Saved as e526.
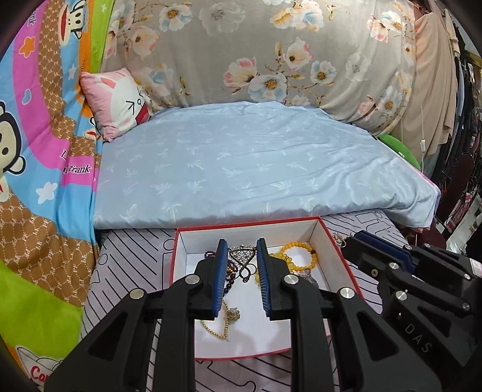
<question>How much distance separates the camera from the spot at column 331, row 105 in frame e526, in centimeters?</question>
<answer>94.5 cm</answer>
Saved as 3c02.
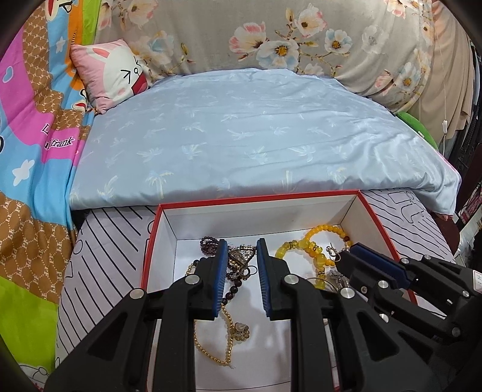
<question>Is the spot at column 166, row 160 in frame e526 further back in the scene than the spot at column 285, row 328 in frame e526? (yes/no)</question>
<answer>yes</answer>
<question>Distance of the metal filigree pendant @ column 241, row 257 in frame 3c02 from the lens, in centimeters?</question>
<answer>19.2 cm</answer>
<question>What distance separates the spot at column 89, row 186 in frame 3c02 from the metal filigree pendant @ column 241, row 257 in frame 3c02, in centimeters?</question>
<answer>26.4 cm</answer>
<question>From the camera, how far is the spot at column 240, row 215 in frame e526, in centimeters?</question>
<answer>32.8 cm</answer>
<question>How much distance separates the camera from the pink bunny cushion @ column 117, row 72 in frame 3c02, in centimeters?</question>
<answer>48.5 cm</answer>
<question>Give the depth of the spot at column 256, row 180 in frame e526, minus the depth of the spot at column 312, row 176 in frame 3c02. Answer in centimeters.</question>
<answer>16.5 cm</answer>
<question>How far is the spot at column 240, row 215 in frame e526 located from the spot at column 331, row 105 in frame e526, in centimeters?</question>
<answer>102.2 cm</answer>
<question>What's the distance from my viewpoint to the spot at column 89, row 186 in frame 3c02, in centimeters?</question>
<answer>22.9 cm</answer>
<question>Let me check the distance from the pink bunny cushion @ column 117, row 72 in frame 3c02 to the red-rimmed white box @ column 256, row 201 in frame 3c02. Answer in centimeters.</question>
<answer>76.1 cm</answer>
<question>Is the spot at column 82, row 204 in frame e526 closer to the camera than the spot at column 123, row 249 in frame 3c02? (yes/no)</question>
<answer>no</answer>
